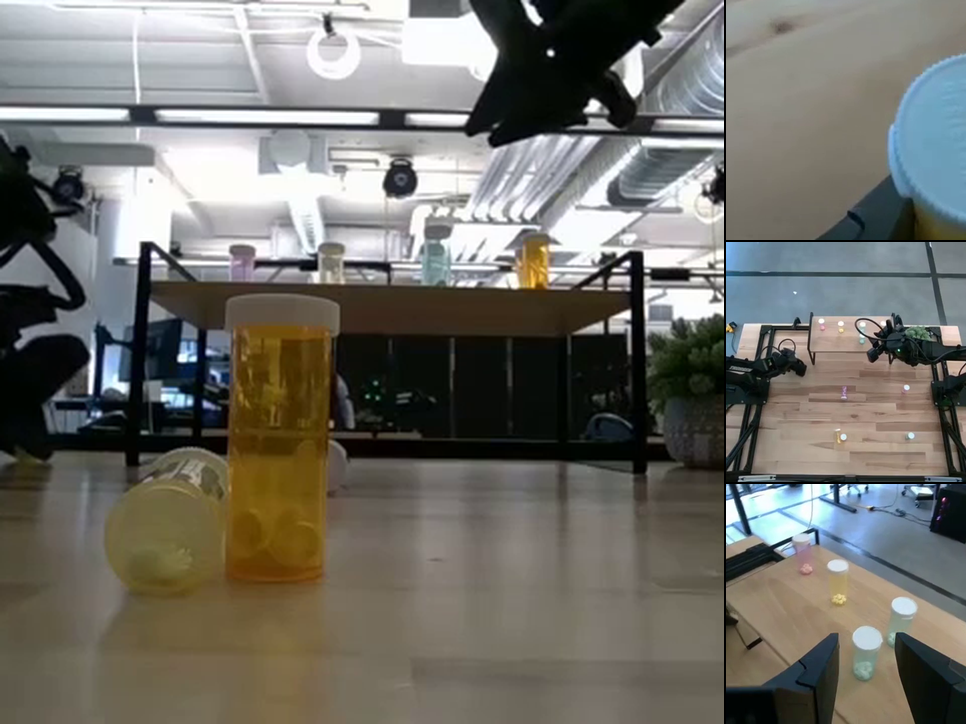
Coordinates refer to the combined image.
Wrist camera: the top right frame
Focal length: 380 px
Order the surface at column 963, row 112 and the surface at column 847, row 184 by distance to the camera: which is closest? Tell me briefly.
It's the surface at column 963, row 112.
Tell me the distance from the camera to the surface at column 899, row 60. [inches] Tell me briefly.
It's 5.1 in away.
Distance between the surface at column 847, row 184 and the surface at column 828, row 50 please
[inches] Tell me briefly.
My estimate is 1.9 in.
Checking: how far is the surface at column 897, row 0 from my camera right now in inches? Tell me briefly.
5.5 in from the camera.
So how far away from us is the surface at column 826, row 119 in this picture in inches? Tell me briefly.
About 5.0 in from the camera.
